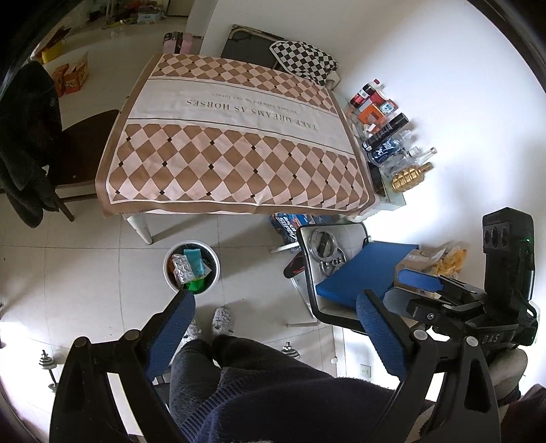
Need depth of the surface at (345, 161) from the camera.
Estimated at 72.8 centimetres.

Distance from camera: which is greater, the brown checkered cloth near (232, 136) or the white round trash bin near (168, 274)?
I'd go with the white round trash bin.

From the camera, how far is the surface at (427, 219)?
That's 74.3 centimetres.

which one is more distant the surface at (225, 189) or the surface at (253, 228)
The surface at (253, 228), I'd say.

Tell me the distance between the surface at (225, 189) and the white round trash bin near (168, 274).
Roughly 51.6 centimetres.

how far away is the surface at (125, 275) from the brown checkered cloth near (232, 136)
Estimated: 92.3 centimetres.

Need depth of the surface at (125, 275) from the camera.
Maybe 89.6 centimetres.

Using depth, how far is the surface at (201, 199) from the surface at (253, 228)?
approx 80.8 centimetres

